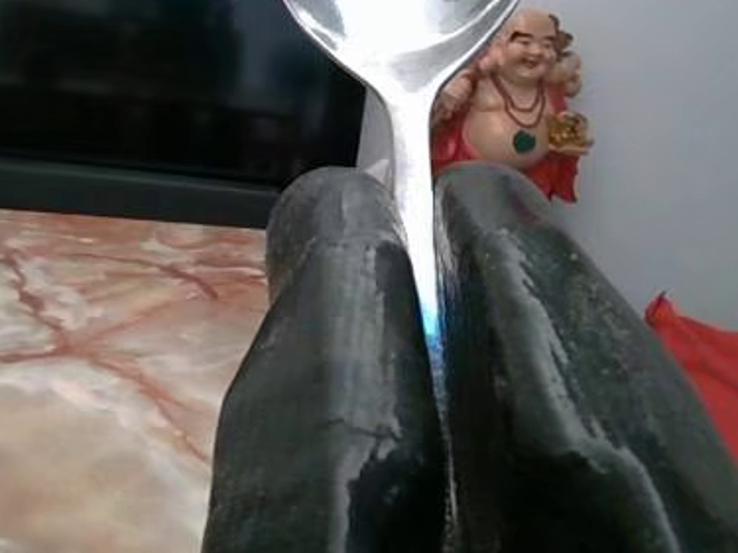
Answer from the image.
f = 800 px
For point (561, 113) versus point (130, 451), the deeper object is point (561, 113).
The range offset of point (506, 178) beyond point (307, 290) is 2cm.
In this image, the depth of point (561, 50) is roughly 141cm.
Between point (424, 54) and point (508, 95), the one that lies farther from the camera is point (508, 95).
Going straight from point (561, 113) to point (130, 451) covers 115cm.
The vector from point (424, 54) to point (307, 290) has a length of 5cm.
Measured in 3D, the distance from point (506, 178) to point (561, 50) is 141cm.
